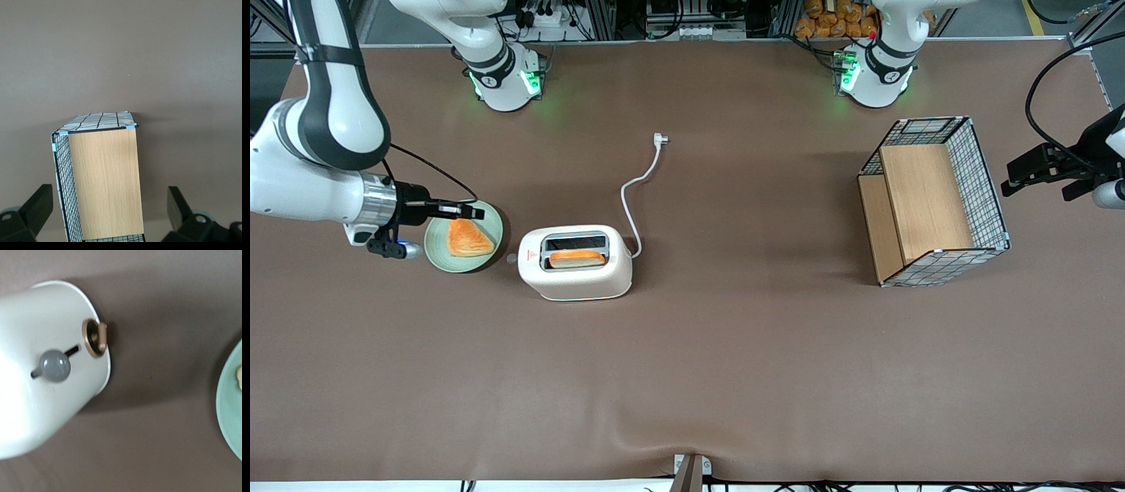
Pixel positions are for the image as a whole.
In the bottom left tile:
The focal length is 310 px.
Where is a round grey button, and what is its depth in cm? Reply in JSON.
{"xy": [53, 365], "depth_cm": 21.4}
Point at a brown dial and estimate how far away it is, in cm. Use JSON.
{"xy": [95, 336], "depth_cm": 30.1}
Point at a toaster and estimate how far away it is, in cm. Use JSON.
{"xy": [7, 367], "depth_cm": 21.5}
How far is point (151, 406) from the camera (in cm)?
35.8
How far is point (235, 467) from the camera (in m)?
0.350
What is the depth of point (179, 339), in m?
0.313
